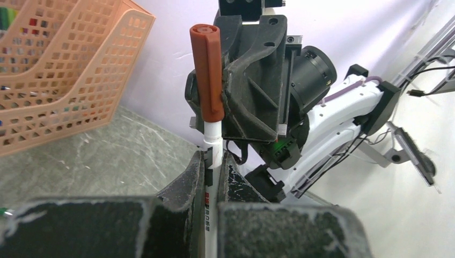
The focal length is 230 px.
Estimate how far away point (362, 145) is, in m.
0.77
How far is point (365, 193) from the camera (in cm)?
109.5
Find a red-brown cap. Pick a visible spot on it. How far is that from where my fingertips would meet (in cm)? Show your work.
Where the fingertips would meet: at (217, 157), depth: about 14.9 cm
Red-brown cap: at (204, 33), depth: about 8.8 cm
Ahead = object depth - fingertip depth = 8.8 - 14.9 = -6.1 cm
Right of the fingertips: about -0.2 cm
Down from the fingertips: about -5.4 cm
Total distance = sqrt(ahead^2 + right^2 + down^2) = sqrt((-6.1)^2 + (-0.2)^2 + (-5.4)^2) = 8.1 cm
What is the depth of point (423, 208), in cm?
116.3
